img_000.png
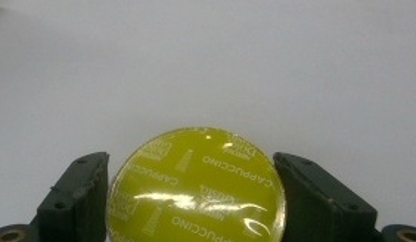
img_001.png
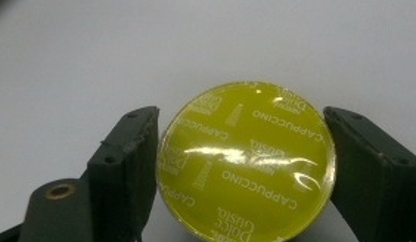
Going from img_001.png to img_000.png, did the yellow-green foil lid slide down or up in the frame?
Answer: Down
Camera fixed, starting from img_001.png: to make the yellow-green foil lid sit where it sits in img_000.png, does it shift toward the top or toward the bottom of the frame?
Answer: Toward the bottom
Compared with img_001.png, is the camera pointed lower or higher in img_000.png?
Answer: Higher
